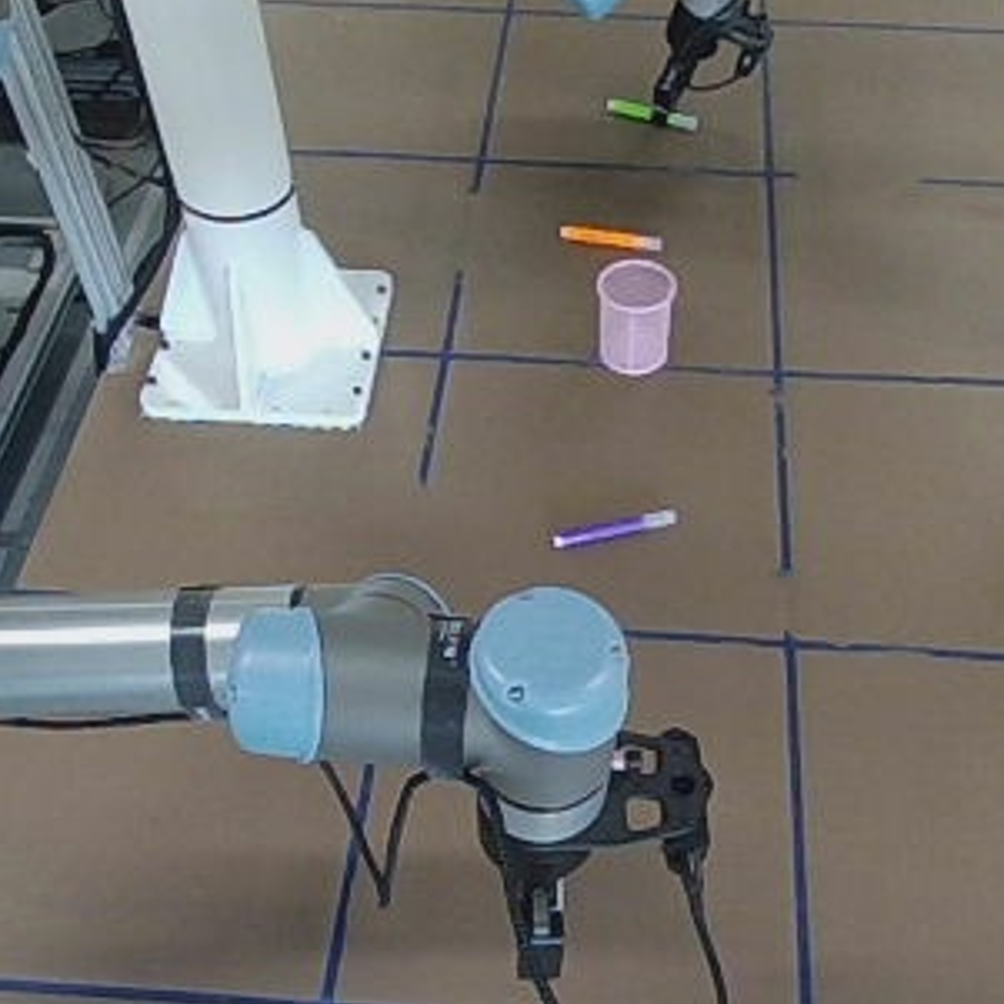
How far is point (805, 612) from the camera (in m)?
1.267
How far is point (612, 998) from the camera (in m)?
1.029
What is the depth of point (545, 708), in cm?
56.5
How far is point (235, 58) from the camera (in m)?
1.146
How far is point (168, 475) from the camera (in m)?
1.371
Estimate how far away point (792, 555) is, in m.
1.309
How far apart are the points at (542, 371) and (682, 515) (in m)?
0.279
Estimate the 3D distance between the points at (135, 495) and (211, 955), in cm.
55.6
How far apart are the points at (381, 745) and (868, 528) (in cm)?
86.2
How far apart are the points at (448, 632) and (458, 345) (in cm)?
97.1
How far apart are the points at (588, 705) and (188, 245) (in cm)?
102.5
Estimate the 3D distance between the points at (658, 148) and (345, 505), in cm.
76.9
